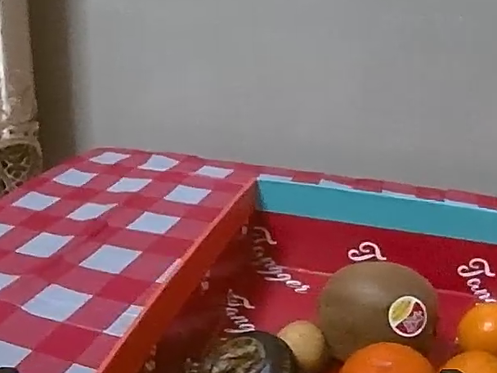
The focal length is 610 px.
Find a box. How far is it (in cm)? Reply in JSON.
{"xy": [260, 268], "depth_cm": 38.3}
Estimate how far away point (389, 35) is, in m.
0.55
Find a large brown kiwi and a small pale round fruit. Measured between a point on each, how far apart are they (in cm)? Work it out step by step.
Large brown kiwi: at (360, 294), depth ≈ 27.1 cm
Small pale round fruit: at (305, 339), depth ≈ 27.6 cm
Offset across the image ≈ 3.2 cm
Depth offset = 27.6 − 27.1 = 0.5 cm
Straight-line distance = √(offset across the image² + depth offset²) = √(3.2² + 0.5²) = 3.2 cm
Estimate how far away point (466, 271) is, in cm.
35.4
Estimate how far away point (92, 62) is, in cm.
66.5
